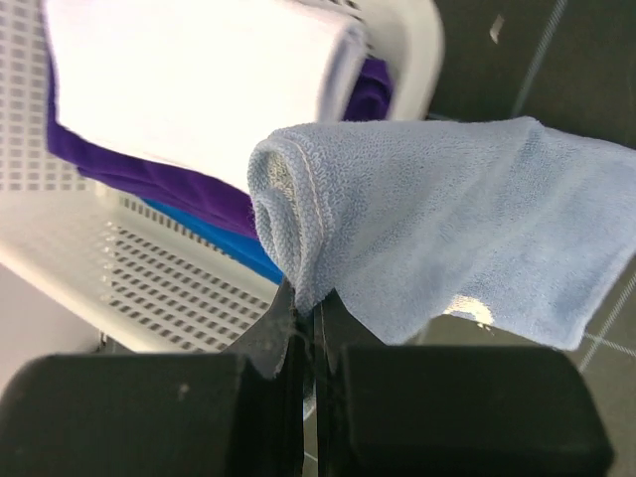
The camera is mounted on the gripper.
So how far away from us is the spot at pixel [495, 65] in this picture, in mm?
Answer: The spot at pixel [495, 65] sits about 251 mm away.
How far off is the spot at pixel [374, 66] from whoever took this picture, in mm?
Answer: Maybe 223 mm.
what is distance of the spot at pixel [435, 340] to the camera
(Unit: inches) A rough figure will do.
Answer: Its depth is about 12 in.
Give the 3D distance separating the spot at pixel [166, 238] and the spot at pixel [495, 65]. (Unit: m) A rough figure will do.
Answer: About 0.31 m apart.
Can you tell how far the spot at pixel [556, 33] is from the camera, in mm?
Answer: About 234 mm from the camera.
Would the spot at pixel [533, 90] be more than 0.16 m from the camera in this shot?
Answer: Yes
